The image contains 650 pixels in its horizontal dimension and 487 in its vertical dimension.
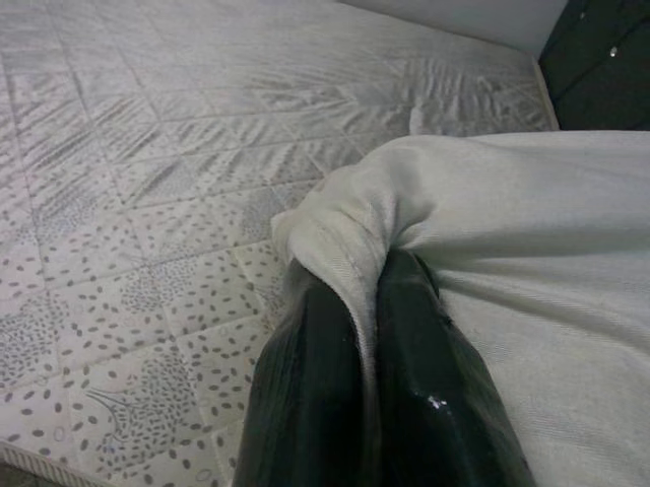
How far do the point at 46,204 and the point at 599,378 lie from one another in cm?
58.8

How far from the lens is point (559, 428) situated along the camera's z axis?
0.232 ft

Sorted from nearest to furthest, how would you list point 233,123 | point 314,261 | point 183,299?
point 314,261 < point 183,299 < point 233,123

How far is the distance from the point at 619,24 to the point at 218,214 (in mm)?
829

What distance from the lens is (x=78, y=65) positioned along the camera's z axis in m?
0.724

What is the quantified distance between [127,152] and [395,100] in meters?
0.531

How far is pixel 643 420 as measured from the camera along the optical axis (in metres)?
0.071

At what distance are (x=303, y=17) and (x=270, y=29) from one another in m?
0.139

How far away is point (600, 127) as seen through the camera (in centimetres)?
73.2

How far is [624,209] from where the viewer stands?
9.8cm

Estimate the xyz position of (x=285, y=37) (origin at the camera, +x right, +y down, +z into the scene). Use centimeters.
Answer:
(-9.4, -48.5, 96.0)

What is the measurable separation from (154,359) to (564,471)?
401 mm

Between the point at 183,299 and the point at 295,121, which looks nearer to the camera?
the point at 183,299

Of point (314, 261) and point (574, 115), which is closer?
point (314, 261)

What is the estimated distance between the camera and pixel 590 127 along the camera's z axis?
0.766 meters

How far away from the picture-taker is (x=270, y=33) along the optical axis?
0.958 metres

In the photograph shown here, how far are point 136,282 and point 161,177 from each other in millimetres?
181

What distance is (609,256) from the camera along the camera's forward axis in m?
0.095

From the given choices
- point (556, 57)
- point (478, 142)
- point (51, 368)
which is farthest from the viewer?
point (556, 57)

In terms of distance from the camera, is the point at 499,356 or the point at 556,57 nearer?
the point at 499,356

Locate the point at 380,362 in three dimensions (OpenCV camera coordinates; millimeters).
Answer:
(9, 19, 64)

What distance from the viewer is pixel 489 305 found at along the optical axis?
0.307 ft

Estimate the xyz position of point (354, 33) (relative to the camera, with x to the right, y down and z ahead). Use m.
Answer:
(0.075, -0.538, 1.048)
